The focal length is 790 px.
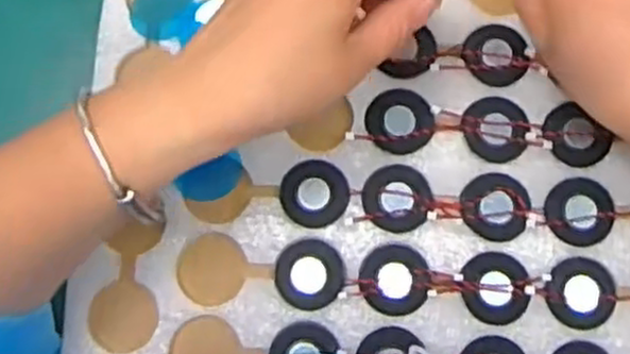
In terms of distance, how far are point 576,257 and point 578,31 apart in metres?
0.115

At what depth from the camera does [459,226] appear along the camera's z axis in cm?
39.2

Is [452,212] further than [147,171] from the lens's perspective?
Yes

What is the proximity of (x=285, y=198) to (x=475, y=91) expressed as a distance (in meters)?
0.111

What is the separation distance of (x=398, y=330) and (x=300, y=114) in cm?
13.1

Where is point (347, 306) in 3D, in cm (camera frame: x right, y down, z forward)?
(1.6, 6.2, 38.9)

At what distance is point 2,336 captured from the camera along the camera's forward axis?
13.66 inches

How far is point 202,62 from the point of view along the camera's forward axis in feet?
1.008

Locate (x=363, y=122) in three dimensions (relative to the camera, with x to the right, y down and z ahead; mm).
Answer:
(25, -28, 403)

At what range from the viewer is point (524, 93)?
40.4 cm

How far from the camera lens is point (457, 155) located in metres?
0.398

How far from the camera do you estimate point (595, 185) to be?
15.52 inches

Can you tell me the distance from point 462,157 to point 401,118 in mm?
37

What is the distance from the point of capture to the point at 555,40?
345 millimetres

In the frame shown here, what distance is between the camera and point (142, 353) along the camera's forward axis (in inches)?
15.52

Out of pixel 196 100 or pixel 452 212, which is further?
pixel 452 212

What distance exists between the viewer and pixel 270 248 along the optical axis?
0.397m

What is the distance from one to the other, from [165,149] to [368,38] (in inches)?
3.60

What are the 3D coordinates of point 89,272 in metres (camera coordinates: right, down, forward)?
(-0.112, 0.047, 0.403)

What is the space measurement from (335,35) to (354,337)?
15.5 centimetres

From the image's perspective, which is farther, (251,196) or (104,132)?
(251,196)
